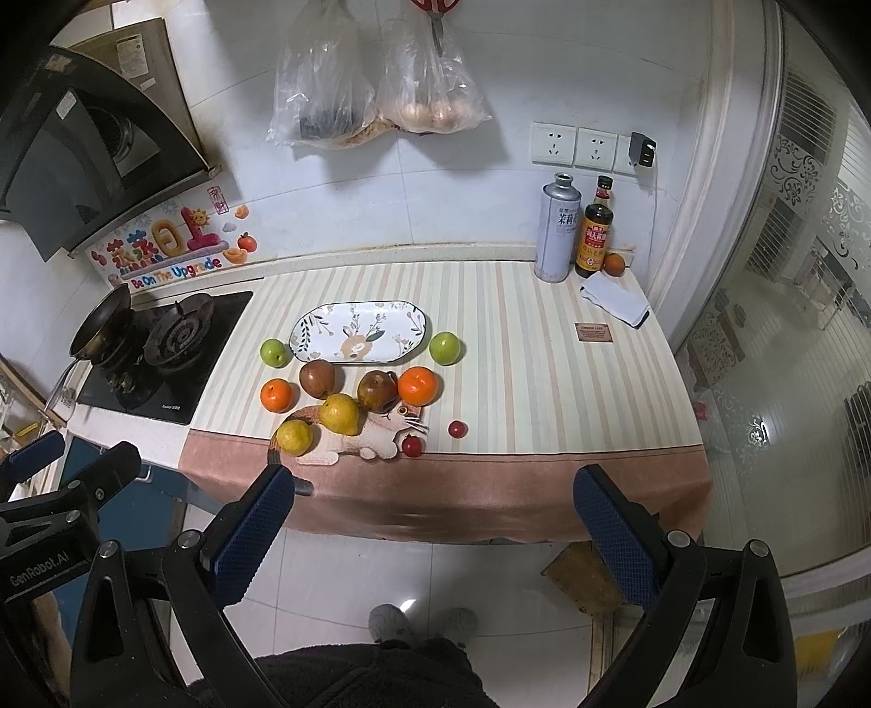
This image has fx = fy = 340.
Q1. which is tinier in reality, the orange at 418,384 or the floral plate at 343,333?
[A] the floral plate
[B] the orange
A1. [B] the orange

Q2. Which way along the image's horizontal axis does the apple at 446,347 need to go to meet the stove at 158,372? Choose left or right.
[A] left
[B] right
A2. [A] left

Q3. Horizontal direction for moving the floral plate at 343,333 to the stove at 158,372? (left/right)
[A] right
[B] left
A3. [B] left

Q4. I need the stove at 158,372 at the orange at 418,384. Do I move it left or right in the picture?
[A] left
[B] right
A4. [B] right

